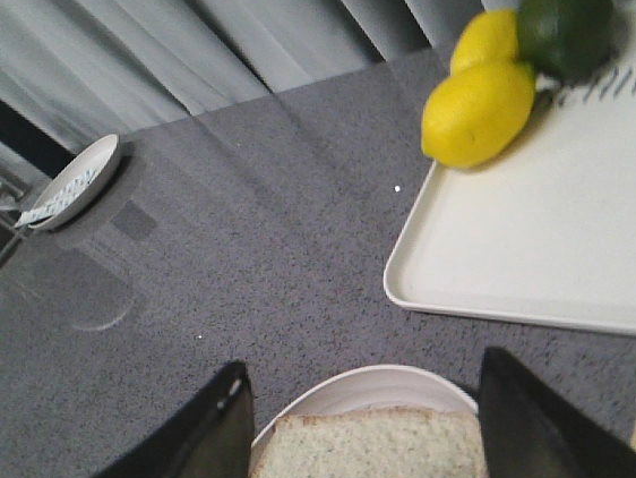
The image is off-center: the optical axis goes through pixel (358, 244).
From the gripper camera's point of view, where exactly is the lemon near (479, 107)? Please answer with x, y, z in cm using the axes x right, y down, z forward. (8.3, -9.5, 38.6)
How is the bread positioned relative to the camera? Give its x, y, z in cm, where the axes are x right, y down, z forward. (1.3, 10.5, 26.4)
